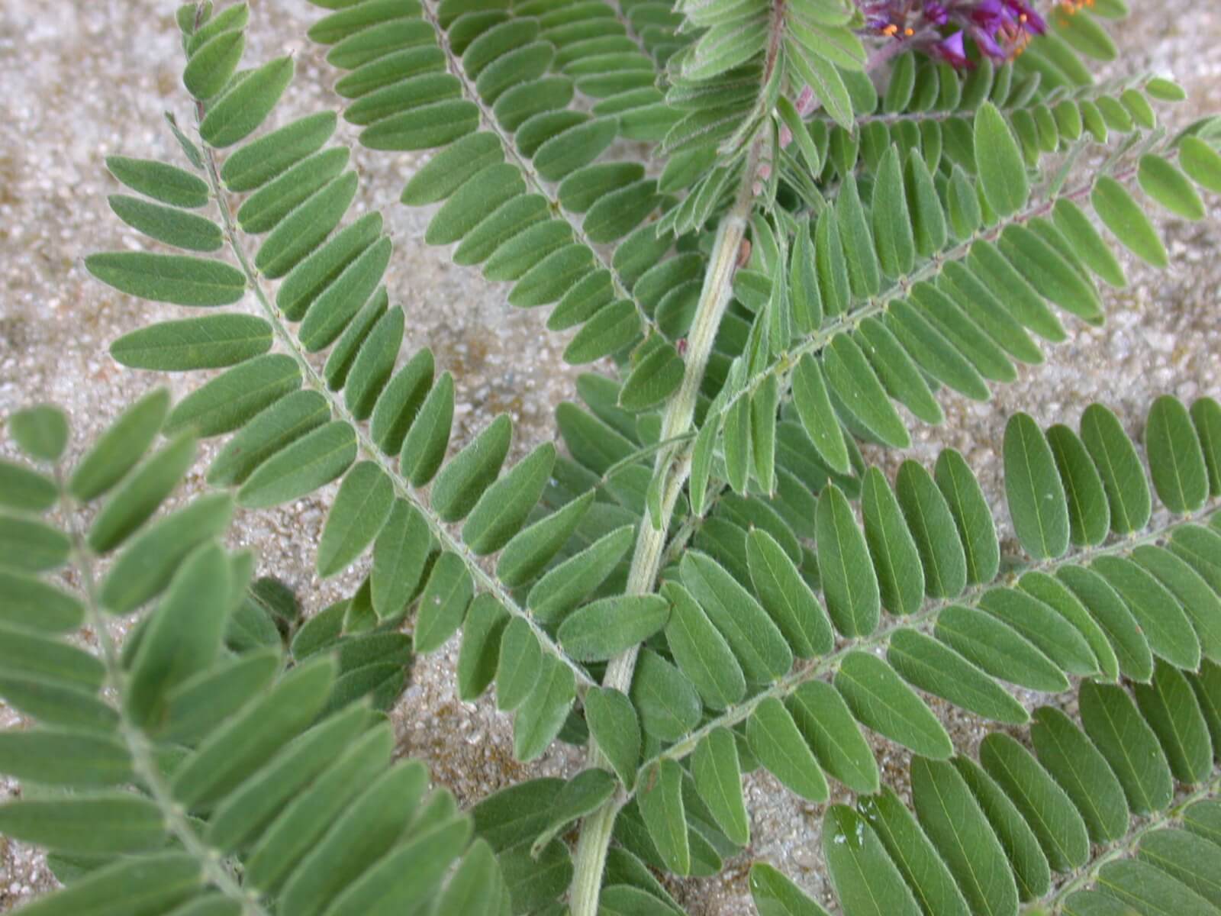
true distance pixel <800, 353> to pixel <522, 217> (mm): 34
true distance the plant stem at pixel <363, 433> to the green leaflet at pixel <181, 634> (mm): 42
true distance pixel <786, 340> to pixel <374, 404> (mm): 40
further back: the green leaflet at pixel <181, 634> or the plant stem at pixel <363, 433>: plant stem
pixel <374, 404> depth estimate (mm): 144
